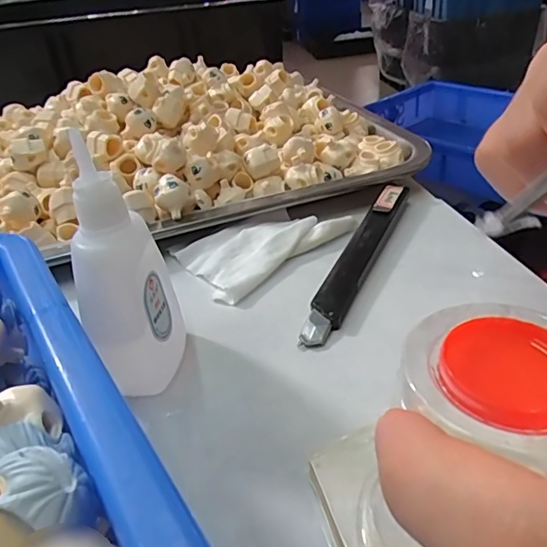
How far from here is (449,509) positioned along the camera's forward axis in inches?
2.81

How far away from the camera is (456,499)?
0.233ft

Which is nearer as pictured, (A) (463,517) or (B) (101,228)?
(A) (463,517)

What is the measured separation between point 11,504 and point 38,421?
0.099 ft

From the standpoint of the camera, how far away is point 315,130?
35.7 centimetres

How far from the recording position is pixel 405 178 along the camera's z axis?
0.977 ft

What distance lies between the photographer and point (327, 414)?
0.596 ft

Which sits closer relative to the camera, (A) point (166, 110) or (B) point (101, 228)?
(B) point (101, 228)

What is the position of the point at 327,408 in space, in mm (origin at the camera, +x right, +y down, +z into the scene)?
(20, 49, 184)

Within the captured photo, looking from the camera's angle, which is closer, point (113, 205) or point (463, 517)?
point (463, 517)

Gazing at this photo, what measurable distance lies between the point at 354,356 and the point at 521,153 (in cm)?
10.0

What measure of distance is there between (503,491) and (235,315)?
17.0 cm

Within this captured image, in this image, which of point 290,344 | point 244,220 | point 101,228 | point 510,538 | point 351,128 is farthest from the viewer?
point 351,128

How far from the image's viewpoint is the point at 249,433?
17.7cm

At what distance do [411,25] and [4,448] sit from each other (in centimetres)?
289.4

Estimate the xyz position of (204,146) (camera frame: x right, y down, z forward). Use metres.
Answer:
(-0.042, -0.077, 0.299)

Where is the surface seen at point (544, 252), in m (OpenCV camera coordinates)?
(0.322, -0.025, 0.603)

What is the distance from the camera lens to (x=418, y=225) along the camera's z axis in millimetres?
278

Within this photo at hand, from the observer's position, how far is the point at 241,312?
0.23 m

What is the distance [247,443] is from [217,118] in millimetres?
226

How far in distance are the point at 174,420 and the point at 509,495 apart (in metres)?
0.14

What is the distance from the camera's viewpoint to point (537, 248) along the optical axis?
0.58 meters

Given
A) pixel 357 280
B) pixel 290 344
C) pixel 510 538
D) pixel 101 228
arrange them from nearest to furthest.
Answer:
pixel 510 538, pixel 101 228, pixel 290 344, pixel 357 280
